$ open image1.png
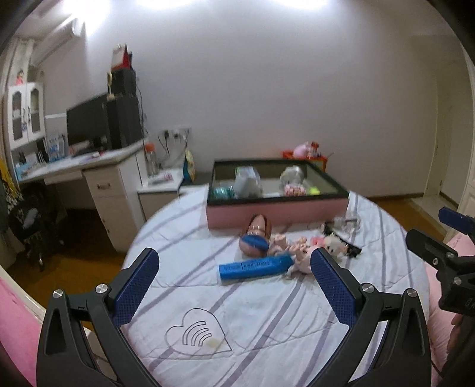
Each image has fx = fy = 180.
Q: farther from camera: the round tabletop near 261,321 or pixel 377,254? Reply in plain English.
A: Pixel 377,254, by depth.
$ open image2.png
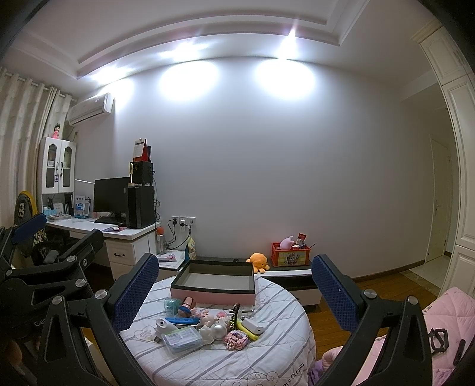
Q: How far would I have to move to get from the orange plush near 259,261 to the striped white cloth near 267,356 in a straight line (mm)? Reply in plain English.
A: It's about 1129 mm.
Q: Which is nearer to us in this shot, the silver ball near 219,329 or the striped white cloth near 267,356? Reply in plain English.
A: Pretty sure it's the striped white cloth.
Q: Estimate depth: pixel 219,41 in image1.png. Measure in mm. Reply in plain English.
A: That's 1017 mm.
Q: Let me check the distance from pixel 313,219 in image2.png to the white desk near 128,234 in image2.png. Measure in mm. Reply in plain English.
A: 1647 mm or so.
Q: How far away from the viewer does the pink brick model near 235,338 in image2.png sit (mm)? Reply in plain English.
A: Roughly 346 mm from the viewpoint.
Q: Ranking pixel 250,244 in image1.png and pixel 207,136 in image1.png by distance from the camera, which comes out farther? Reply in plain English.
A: Pixel 207,136 in image1.png is more distant.
